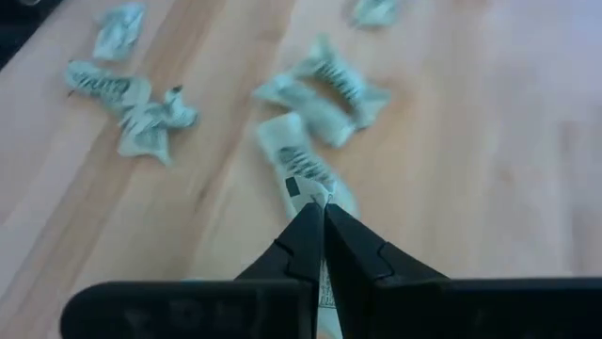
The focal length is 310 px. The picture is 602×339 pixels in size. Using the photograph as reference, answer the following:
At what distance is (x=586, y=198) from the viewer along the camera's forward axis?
0.166 meters

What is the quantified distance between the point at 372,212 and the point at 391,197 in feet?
0.044

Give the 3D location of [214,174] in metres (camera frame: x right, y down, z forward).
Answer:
(-0.042, 0.003, 0.153)

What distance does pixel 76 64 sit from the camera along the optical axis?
0.163m

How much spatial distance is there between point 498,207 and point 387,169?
0.061 meters

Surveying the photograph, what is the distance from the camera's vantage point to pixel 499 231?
0.506ft

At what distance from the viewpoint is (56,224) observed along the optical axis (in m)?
0.138

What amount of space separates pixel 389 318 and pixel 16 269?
157mm

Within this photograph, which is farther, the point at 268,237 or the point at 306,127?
the point at 306,127

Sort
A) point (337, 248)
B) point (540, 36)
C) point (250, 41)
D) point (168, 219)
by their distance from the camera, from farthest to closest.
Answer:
point (540, 36)
point (250, 41)
point (168, 219)
point (337, 248)

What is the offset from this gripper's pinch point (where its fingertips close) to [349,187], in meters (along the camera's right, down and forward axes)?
(0.015, -0.009, 0.048)

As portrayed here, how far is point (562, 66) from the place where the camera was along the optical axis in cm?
20.3

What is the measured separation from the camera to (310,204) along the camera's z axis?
0.349 feet

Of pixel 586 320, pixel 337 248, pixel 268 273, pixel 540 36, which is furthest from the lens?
pixel 540 36

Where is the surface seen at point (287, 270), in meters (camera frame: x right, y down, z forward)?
(-0.002, 0.021, 0.062)

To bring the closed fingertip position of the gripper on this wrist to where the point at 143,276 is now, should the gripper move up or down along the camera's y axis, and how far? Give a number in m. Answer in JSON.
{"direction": "down", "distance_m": 0.028}

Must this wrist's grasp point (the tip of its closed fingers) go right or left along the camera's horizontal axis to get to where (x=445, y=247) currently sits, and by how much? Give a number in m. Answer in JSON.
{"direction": "right", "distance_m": 0.061}

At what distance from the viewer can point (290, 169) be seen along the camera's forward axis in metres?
0.151

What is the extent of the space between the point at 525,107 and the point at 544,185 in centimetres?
5.1

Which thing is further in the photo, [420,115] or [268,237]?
[420,115]

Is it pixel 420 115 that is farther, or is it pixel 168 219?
pixel 420 115

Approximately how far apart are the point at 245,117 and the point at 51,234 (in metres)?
0.105

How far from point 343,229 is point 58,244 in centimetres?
13.0

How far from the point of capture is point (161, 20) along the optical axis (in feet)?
0.626

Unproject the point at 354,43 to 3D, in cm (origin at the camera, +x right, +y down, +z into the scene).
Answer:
(3.5, -8.0, 19.6)

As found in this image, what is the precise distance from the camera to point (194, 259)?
0.137m

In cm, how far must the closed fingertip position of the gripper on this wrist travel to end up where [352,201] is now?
4.7
